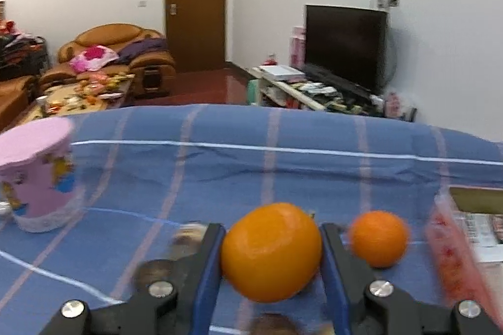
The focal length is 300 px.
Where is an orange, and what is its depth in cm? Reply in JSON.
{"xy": [272, 249], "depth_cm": 9.7}
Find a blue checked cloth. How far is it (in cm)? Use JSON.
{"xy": [234, 163], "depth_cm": 28.9}
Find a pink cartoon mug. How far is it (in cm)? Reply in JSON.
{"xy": [29, 160], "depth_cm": 18.5}
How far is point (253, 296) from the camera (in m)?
0.097
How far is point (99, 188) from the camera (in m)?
0.285
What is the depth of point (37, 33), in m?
2.885
